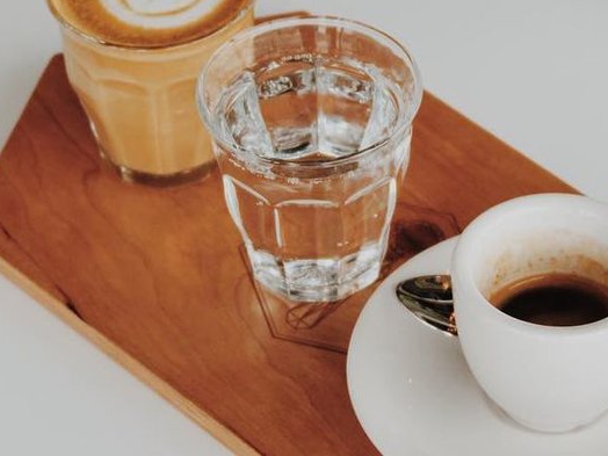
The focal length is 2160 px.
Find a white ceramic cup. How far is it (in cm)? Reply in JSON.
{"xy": [570, 352], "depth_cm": 59.5}
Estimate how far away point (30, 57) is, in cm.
82.3
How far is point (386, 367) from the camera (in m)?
0.65
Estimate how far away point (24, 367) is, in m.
0.70
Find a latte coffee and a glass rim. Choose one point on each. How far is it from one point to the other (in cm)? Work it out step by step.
Latte coffee: pixel (150, 31), depth ≈ 69.9 cm
Glass rim: pixel (313, 22), depth ≈ 69.1 cm
Difference across the image ≈ 5.3 cm
Depth difference = 69.9 - 69.1 = 0.8 cm
Total distance = √(difference across the image² + depth difference²) = √(5.3² + 0.8²) = 5.4 cm
